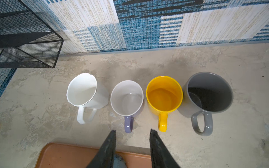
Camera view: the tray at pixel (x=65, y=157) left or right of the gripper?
Left
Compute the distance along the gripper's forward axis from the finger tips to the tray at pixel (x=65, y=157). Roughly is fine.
0.10 metres
